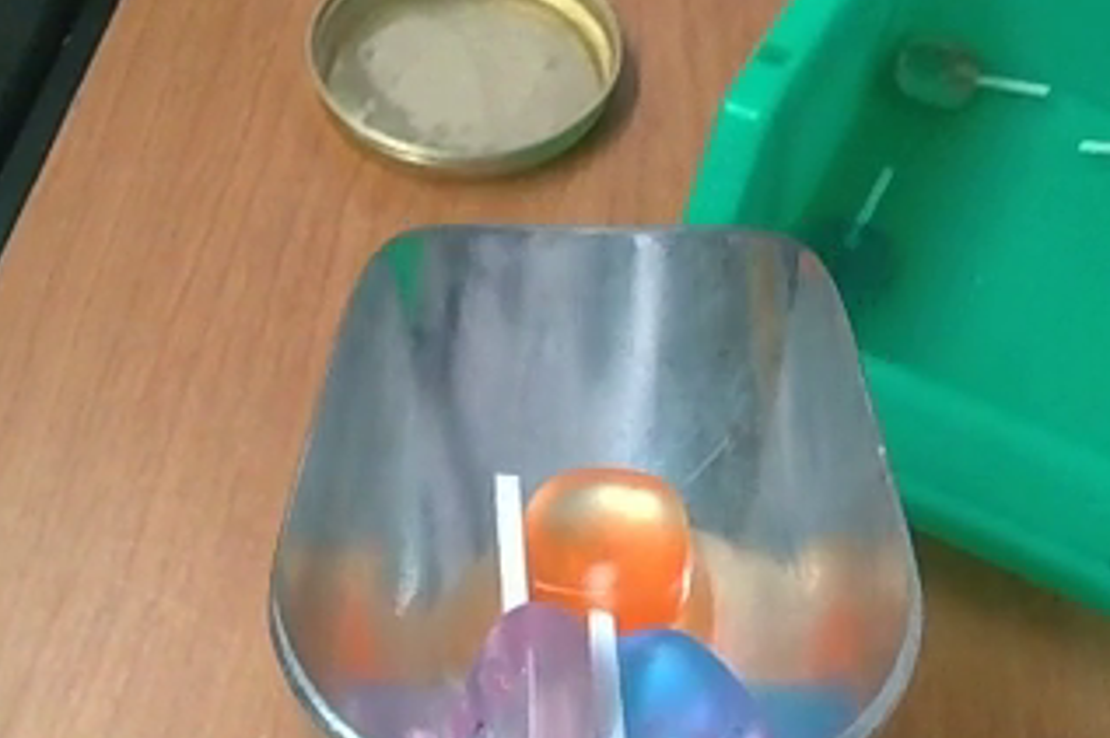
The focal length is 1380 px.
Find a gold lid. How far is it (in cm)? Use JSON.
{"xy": [463, 54], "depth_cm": 38.3}
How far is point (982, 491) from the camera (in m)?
0.275
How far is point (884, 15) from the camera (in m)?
0.352
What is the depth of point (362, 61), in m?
0.381
